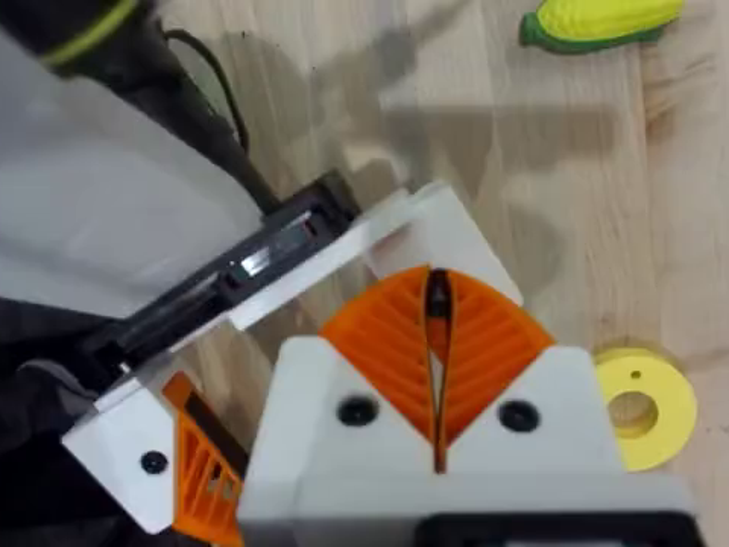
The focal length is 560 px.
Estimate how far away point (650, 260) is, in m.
0.37
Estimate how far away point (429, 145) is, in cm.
35.7
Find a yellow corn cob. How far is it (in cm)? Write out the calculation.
Pixel: (596, 23)
Edges: (520, 27), (664, 27)
Size in pixels = 664 - 520 = 144 px
True size: about 8.2 cm
Distance from the camera = focal length * true size / size in pixels = 560 * 8.2 / 144 = 31.9 cm
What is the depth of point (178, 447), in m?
0.21
